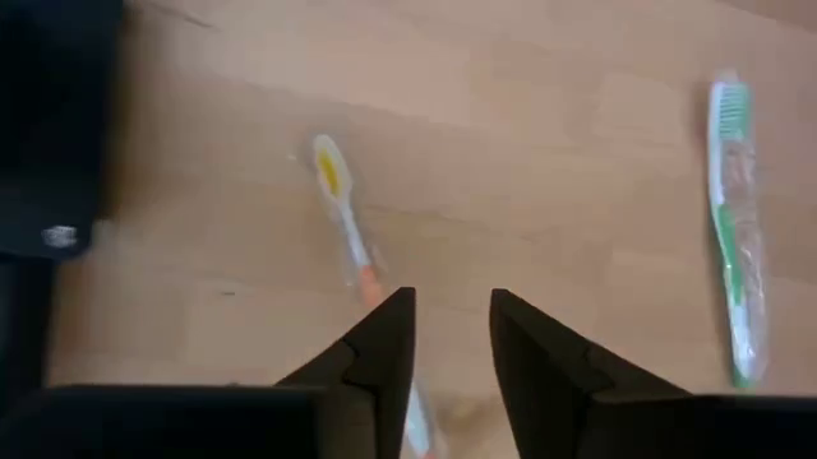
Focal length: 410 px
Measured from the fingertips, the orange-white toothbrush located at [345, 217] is 4.2 inches away.
